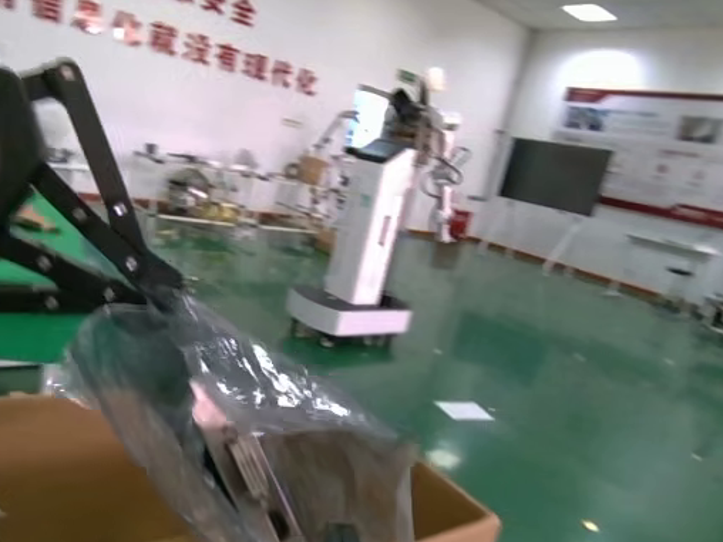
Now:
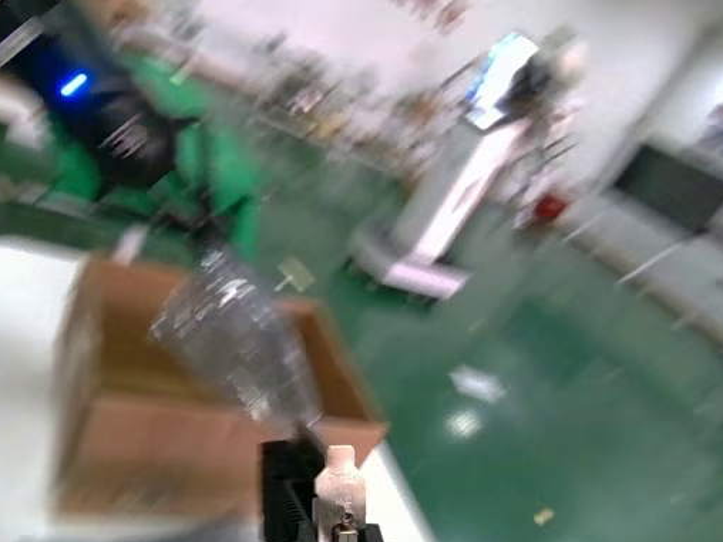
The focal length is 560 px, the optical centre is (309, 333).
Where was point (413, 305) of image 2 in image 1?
[373, 347]
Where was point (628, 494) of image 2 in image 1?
[652, 467]
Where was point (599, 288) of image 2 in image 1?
[529, 279]
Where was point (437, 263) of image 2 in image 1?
[381, 300]
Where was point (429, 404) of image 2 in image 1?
[427, 445]
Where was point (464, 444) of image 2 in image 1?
[479, 474]
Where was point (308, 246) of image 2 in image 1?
[245, 325]
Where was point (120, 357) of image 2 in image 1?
[65, 534]
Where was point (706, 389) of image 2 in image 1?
[663, 340]
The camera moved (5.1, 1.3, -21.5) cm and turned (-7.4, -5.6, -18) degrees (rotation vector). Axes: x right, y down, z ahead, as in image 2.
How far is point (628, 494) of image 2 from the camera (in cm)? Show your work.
Match in image 1: (652, 467)
Lens distortion: small
Without the rotation = (652, 467) rotated by (7.4, 5.6, 18) degrees = (667, 509)
Parallax in x = 667 - 628 = 39 px
Pixels from centre = 667 - 309 = 358 px
Depth = (focal length * move right - pixels from centre * move ahead) / parallax = (560 * 5.1 - 358 * (-21.5)) / 39 = (2856 - (-7697)) / 39 = 10553 / 39 = 270.6 cm
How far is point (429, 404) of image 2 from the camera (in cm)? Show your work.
Match in image 1: (427, 445)
Lens distortion: small
Without the rotation = (427, 445) rotated by (7.4, 5.6, 18) degrees = (452, 413)
Parallax in x = 452 - 429 = 23 px
Pixels from centre = 452 - 309 = 143 px
Depth = (focal length * move right - pixels from centre * move ahead) / parallax = (560 * 5.1 - 143 * (-21.5)) / 23 = (2856 - (-3074.5)) / 23 = 5930.5 / 23 = 257.8 cm
